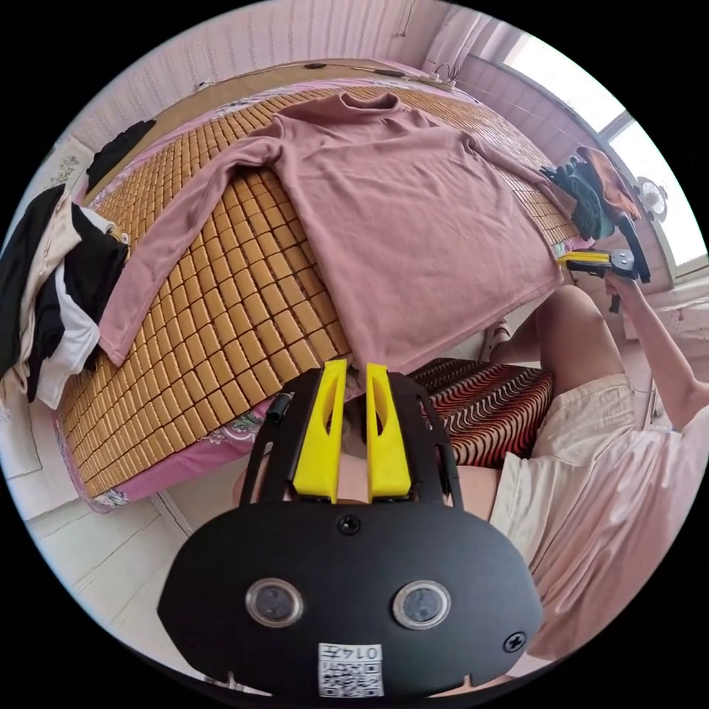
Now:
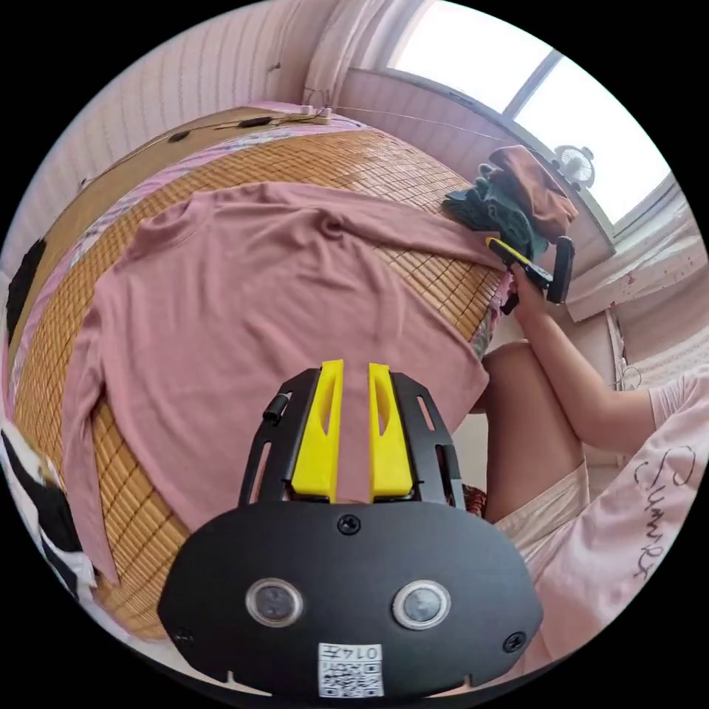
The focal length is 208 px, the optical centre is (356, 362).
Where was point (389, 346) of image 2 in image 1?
[504, 213]
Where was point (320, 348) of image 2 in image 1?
[463, 193]
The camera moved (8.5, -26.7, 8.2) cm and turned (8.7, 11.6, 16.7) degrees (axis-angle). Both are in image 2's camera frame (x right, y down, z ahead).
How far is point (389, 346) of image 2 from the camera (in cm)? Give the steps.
Same point in image 1: (504, 213)
Lens distortion: too large to triangulate
Estimated depth ≈ 26.8 cm
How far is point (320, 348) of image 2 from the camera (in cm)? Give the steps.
Same point in image 1: (463, 193)
Lens distortion: too large to triangulate
Estimated depth ≈ 24.7 cm
